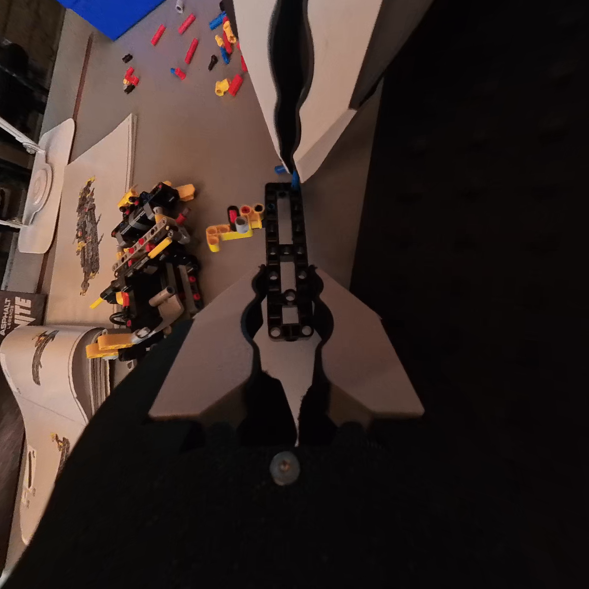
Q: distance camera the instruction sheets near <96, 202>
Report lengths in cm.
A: 32.6 cm.
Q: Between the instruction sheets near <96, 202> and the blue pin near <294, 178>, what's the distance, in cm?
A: 31.1 cm.
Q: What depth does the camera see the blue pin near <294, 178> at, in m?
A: 0.158 m.
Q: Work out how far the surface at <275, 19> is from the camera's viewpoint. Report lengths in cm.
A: 9.1 cm.
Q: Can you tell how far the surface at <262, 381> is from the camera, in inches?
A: 6.8 in.
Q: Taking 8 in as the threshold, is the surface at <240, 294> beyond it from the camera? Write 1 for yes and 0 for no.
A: 0
